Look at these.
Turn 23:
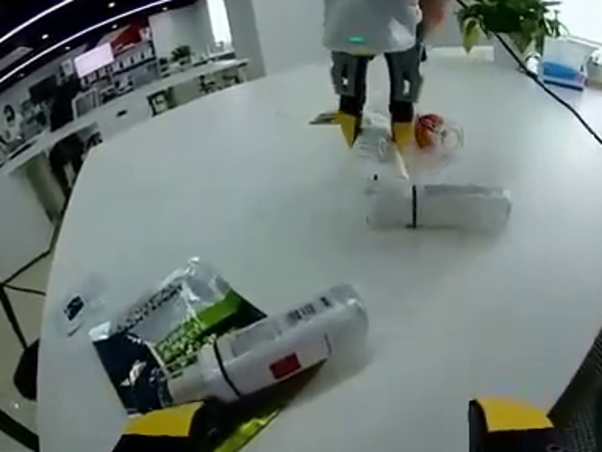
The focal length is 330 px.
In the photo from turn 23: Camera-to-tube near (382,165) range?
Estimated at 34.5 centimetres.
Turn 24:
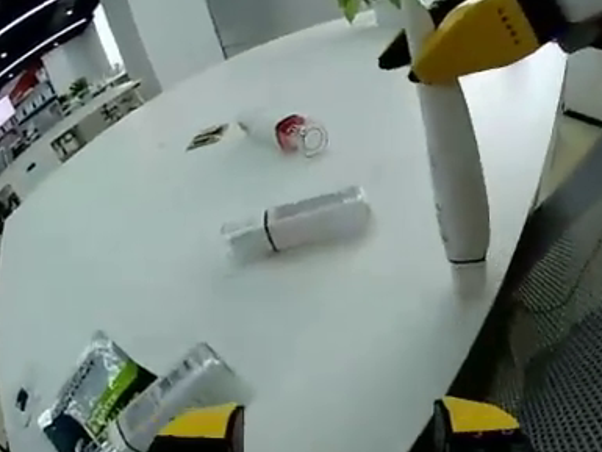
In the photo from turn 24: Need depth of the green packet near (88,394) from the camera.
Depth: 20.5 centimetres.
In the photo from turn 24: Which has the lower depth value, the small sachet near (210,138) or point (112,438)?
It's point (112,438).
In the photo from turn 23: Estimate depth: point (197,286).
Approximately 24.5 centimetres.
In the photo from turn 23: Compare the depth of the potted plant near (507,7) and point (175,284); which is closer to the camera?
Point (175,284) is in front.
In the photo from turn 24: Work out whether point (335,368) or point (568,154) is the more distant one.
Farther: point (568,154)
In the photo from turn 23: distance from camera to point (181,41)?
It's about 484.7 centimetres away.
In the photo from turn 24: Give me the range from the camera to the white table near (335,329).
The depth is 20.4 centimetres.
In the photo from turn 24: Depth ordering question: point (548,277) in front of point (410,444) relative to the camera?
no
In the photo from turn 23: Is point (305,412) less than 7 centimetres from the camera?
no
